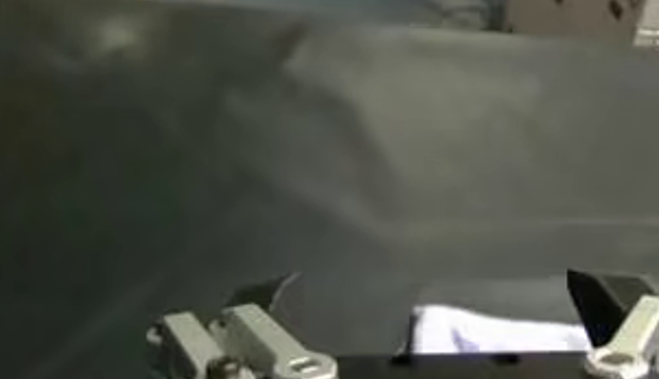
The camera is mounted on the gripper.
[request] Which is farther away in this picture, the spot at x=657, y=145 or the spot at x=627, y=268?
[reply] The spot at x=657, y=145
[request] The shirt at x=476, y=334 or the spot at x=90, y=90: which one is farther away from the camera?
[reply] The spot at x=90, y=90
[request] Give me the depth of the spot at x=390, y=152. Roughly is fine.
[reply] 13 inches
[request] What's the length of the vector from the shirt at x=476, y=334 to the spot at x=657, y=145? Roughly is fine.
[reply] 7 inches
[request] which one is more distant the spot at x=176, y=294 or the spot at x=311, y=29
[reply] The spot at x=311, y=29
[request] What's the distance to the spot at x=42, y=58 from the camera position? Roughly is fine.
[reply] 14 inches
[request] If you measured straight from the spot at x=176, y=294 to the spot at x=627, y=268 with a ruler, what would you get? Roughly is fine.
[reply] 7 inches
